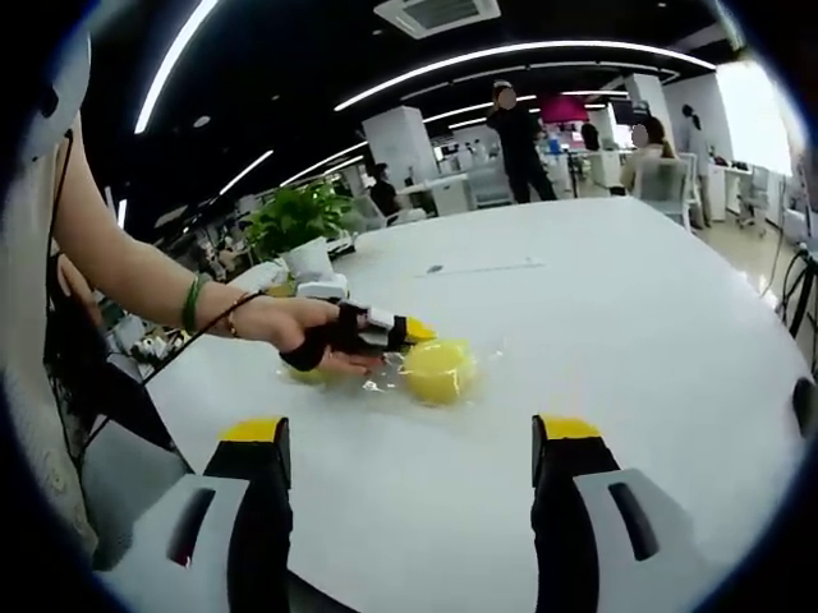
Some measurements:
Which way would a fan aimed from the green wristband at the translucent yellow silicone block at (439, 367) push the air, right or left as seen by the camera? Format: JSON
=> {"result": "right"}
If someone at the camera is told to take the rightmost of the two, which do they pick, the translucent yellow silicone block at (439, 367) or the potted plant? Format: JSON
=> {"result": "the translucent yellow silicone block"}
Would swinging the camera left bring the green wristband closer to the middle of the image? Format: JSON
=> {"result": "yes"}
If the camera's far clipping plane were pulled steadily inward, which of the translucent yellow silicone block at (439, 367) or the potted plant would get clipped first? Format: JSON
=> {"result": "the potted plant"}
